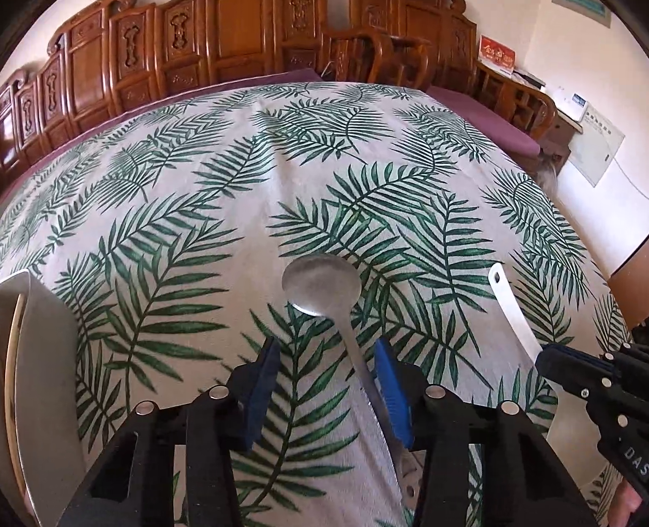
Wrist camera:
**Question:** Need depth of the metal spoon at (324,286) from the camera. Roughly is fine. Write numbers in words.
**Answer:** Six inches.

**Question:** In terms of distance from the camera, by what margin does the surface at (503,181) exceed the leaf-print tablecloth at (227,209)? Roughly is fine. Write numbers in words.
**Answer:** Three inches.

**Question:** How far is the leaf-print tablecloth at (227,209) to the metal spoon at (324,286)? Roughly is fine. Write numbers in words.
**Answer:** Four inches.

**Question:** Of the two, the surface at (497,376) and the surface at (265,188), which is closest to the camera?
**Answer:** The surface at (497,376).

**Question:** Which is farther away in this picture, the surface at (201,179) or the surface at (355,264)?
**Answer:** The surface at (201,179).

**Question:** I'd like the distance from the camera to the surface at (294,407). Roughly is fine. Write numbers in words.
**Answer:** Four inches.

